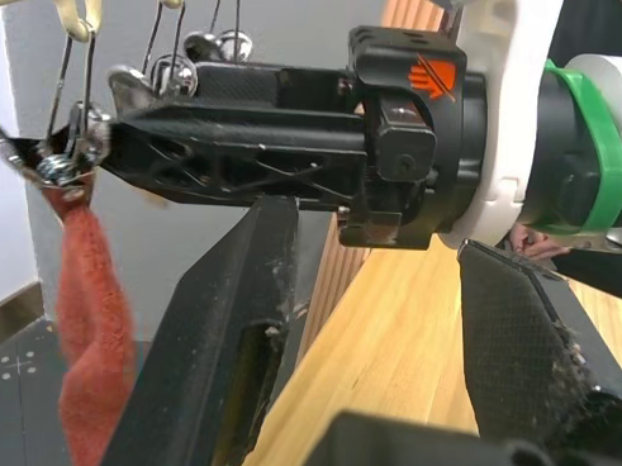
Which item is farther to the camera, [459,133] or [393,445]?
[459,133]

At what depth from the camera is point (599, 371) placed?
0.062m

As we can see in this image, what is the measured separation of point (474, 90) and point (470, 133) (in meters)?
0.011

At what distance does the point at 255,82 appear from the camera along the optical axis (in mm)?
125

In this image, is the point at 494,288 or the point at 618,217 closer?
the point at 494,288

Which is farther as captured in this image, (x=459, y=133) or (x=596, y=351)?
(x=459, y=133)

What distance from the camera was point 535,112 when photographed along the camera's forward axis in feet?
0.382

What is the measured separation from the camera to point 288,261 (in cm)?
7.5

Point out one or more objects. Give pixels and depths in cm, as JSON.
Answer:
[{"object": "black shirt", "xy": [602, 18], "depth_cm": 83.1}]

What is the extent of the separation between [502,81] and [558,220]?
43mm

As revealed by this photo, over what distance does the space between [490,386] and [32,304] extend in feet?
3.300

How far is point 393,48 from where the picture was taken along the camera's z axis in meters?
0.114

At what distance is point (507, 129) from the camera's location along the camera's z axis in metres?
0.115

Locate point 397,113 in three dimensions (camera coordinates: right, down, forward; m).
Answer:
(0.020, -0.027, 0.111)

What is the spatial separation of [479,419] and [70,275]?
95 mm

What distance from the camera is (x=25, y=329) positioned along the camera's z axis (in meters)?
0.930

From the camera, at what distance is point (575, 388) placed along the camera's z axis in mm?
62

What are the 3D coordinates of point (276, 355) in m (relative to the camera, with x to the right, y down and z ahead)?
(-0.004, 0.016, 0.067)
